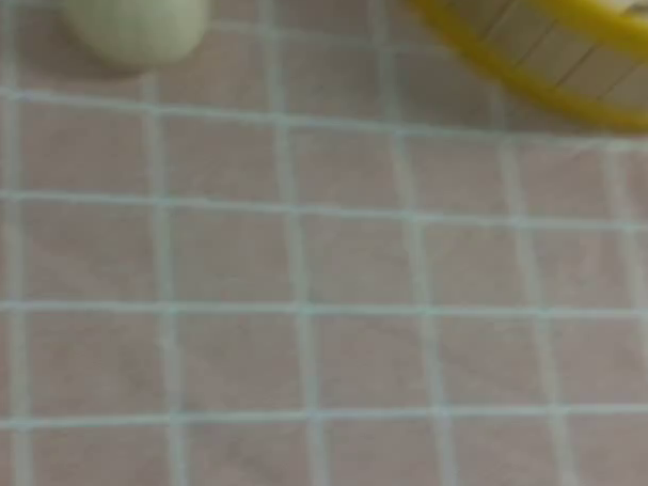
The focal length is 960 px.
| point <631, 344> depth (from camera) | 39.4 cm |
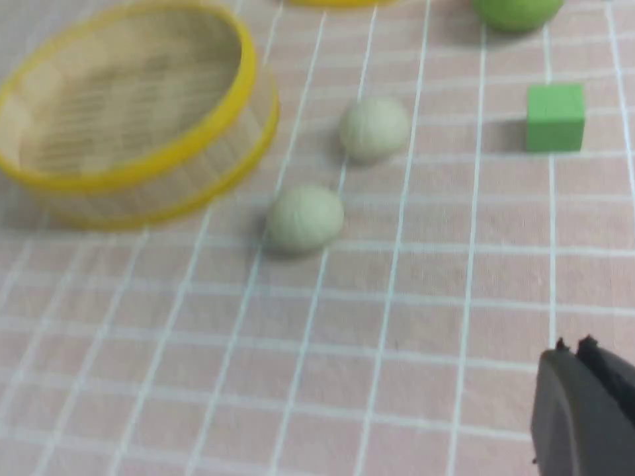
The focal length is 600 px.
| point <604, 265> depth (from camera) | 35.1 cm |
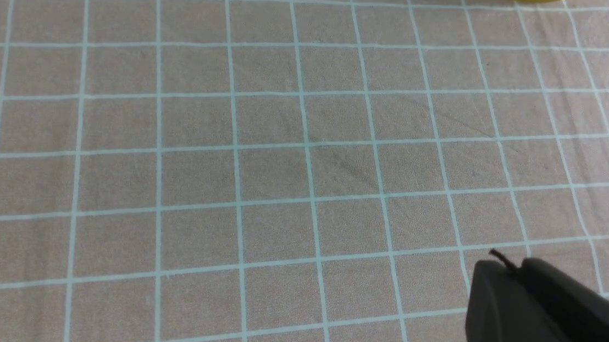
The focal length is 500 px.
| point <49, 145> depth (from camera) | 31.8 cm |
